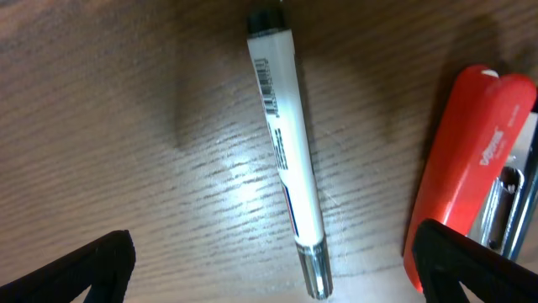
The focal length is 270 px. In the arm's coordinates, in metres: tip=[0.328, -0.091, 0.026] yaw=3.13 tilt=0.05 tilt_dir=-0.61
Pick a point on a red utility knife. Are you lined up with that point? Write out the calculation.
Red utility knife: pixel (490, 104)
Going straight down, the gripper lands at: (270, 190)
Offset right in the picture ~ 0.071 m
Offset up in the picture ~ 0.049 m
Picture right, in the arm's axes = (cos(yaw), sin(yaw)) = (cos(3.13), sin(3.13)) = (-1.000, 0.012)
Picture up, in the arm's axes = (-sin(yaw), cos(yaw)) = (-0.012, -1.000)
Move = offset right * picture right + offset up * picture up = 0.071 * (-1.000, 0.012) + 0.049 * (-0.012, -1.000) = (-0.072, -0.048) m
Goal = tip + move = (0.328, -0.091) + (-0.072, -0.048) = (0.256, -0.139) m
Length of the move = sqrt((-0.072)**2 + (-0.048)**2) = 0.087 m
Lined up (within 0.02 m)? 0.087 >= 0.02, so no
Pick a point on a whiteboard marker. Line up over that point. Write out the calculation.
Whiteboard marker: pixel (271, 50)
Going straight down, the gripper lands at: (270, 190)
Offset right in the picture ~ 0.000 m
Offset up in the picture ~ 0.065 m
Picture right, in the arm's axes = (cos(yaw), sin(yaw)) = (cos(3.13), sin(3.13)) = (-1.000, 0.012)
Picture up, in the arm's axes = (-sin(yaw), cos(yaw)) = (-0.012, -1.000)
Move = offset right * picture right + offset up * picture up = 0.000 * (-1.000, 0.012) + 0.065 * (-0.012, -1.000) = (-0.001, -0.065) m
Goal = tip + move = (0.328, -0.091) + (-0.001, -0.065) = (0.327, -0.156) m
Length of the move = sqrt((-0.001)**2 + (-0.065)**2) = 0.065 m
Lined up before the move (within 0.02 m)? 0.065 >= 0.02, so no
